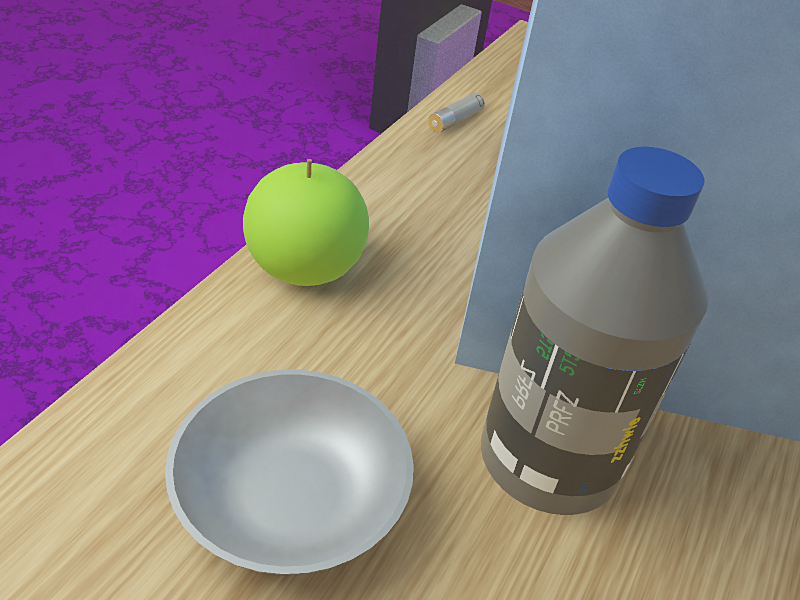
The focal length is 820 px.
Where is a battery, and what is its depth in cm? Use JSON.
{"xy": [456, 112], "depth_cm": 59.6}
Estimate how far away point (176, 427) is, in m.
0.381
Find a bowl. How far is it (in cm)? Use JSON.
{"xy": [289, 472], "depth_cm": 36.5}
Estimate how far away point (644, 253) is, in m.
0.288
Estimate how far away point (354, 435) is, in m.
0.376
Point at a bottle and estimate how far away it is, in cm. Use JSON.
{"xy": [597, 338], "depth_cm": 29.7}
